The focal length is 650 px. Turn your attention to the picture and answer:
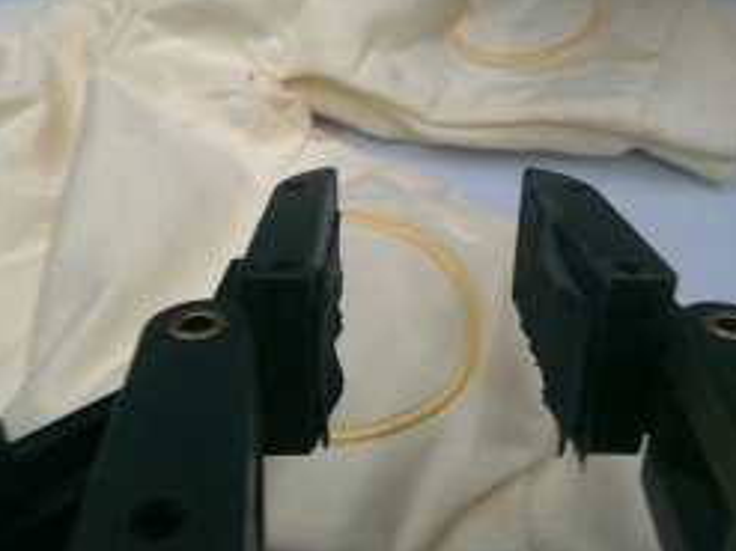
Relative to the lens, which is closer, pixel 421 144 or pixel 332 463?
pixel 332 463

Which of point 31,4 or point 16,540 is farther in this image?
point 31,4

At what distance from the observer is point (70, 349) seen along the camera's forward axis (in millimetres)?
181

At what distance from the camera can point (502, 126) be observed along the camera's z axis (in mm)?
219

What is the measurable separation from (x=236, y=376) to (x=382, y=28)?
0.648ft

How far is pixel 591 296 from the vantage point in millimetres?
82

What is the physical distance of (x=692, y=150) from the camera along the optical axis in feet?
0.670

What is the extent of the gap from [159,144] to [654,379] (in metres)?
0.166

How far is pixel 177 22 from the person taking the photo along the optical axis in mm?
251

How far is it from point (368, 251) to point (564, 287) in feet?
0.312

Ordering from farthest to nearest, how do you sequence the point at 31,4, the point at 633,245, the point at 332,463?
the point at 31,4 > the point at 332,463 > the point at 633,245

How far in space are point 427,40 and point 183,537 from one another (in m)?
0.219

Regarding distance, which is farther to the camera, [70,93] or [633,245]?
[70,93]

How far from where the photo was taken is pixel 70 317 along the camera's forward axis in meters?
0.188

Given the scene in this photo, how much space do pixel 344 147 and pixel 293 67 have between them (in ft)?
0.116

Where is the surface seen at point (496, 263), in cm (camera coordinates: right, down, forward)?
(3.5, -0.3, 17.8)

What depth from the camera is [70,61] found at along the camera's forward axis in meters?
0.242

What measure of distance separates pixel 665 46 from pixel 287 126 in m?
0.143

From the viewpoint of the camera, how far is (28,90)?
22.8 centimetres

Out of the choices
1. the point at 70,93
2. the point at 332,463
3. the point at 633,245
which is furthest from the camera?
the point at 70,93

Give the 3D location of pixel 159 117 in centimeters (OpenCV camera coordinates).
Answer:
(-6.8, -5.2, 21.1)

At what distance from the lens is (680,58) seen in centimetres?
23.0

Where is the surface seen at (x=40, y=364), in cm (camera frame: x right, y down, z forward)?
(-9.3, 2.5, 18.7)
